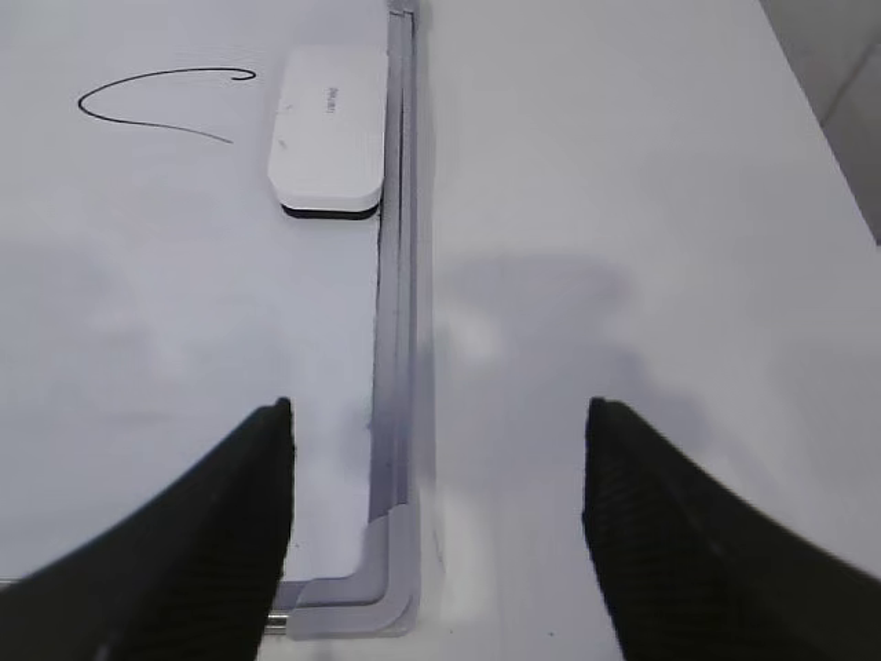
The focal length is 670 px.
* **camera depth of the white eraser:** 37.2 cm
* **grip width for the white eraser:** 6.0 cm
